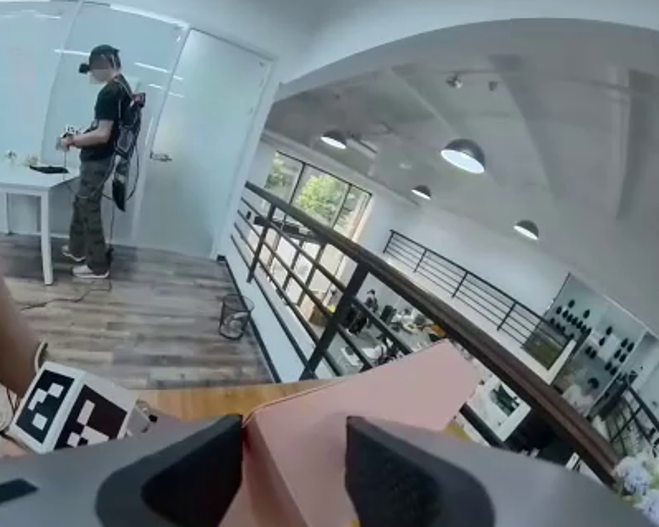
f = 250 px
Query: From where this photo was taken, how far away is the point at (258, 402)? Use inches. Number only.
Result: 17.2
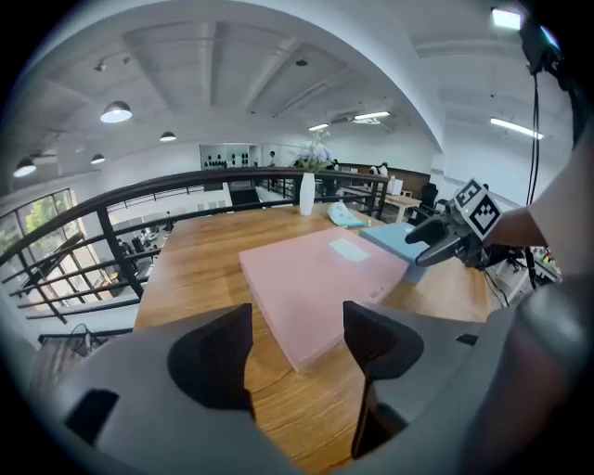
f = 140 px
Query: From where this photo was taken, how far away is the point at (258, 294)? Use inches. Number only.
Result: 7.8
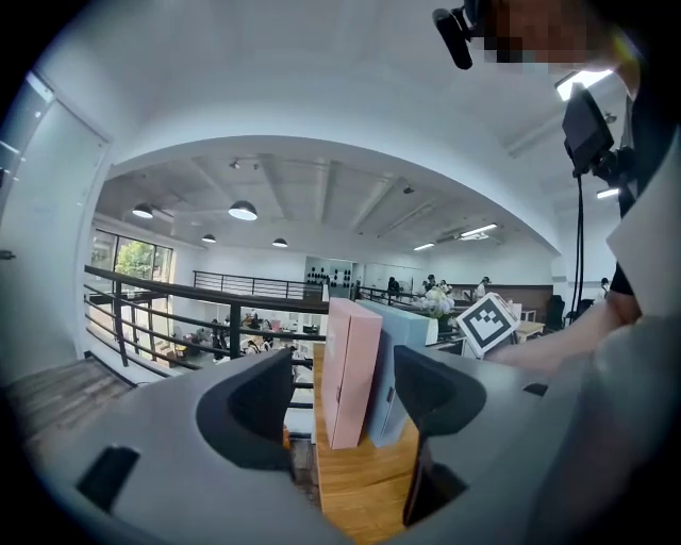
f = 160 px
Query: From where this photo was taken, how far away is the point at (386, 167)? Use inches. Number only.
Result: 47.3
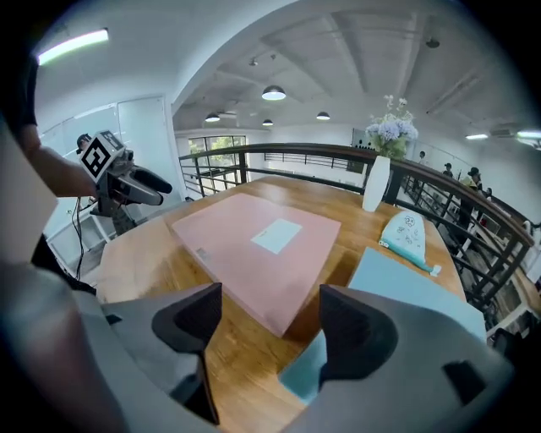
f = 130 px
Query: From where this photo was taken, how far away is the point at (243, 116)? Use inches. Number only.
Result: 184.7
